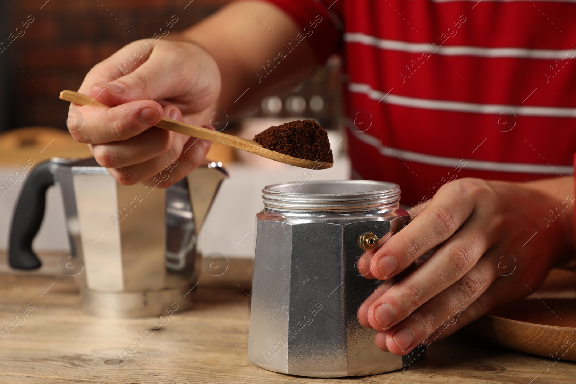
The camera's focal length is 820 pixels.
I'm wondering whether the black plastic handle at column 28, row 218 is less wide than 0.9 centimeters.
no
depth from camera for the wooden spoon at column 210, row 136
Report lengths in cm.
The camera is 47.3 centimeters from the wooden spoon at column 210, row 136.
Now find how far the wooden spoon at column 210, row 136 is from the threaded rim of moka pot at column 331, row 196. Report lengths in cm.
About 9.3 centimeters.
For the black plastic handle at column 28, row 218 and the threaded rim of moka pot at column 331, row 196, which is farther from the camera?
The black plastic handle is the farther one.
